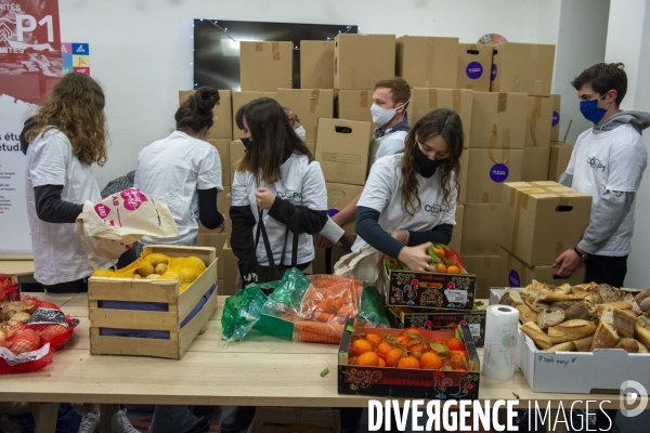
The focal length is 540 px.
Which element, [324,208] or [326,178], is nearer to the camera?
[324,208]

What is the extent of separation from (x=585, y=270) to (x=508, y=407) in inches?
50.5

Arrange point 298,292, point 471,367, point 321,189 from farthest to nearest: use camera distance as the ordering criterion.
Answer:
point 321,189 → point 298,292 → point 471,367

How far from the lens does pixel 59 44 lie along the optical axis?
287 cm

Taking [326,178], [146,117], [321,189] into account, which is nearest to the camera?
[321,189]

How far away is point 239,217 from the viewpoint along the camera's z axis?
2.15 m

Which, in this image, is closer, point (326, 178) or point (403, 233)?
point (403, 233)

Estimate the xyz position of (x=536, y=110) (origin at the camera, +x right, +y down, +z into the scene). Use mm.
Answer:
(1408, -702, 3592)

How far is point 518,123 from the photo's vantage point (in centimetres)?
335

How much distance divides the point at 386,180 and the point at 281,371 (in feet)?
2.73

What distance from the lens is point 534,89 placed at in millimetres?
3555

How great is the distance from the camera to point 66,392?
1.41 m

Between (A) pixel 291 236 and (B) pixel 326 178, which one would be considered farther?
(B) pixel 326 178

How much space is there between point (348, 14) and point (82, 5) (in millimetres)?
2180

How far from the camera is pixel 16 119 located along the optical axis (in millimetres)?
2984

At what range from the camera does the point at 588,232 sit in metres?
2.33

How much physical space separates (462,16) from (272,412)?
12.8 ft

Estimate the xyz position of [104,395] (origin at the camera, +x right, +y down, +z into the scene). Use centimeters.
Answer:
(-57, 47, 140)

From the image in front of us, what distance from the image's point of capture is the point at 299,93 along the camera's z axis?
332cm

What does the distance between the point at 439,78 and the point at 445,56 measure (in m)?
0.14

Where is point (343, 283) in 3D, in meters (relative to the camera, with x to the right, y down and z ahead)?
(0.06, 0.23, 1.85)

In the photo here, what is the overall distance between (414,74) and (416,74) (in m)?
0.01

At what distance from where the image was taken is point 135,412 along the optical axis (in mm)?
2668
